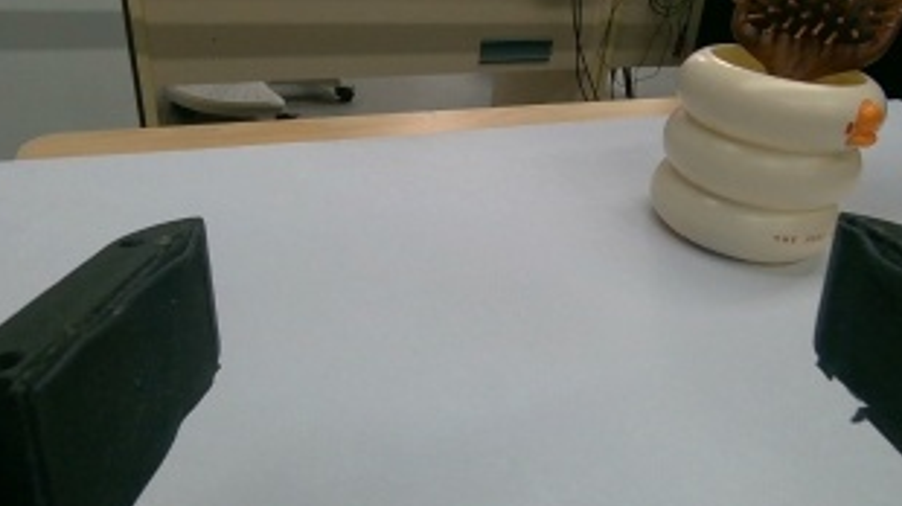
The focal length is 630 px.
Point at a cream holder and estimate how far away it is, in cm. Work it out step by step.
Position in the image: (766, 135)
Endpoints: (743, 256), (784, 80)
Size in pixels = √((784 − 743)² + (256 − 80)²) = 181 px
Actual size ≈ 9.1 cm
Distance = focal length × actual size / size in pixels = 630 × 9.1 / 181 = 31.7 cm
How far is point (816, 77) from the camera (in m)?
0.333
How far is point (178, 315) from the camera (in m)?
0.079
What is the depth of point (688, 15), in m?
1.768
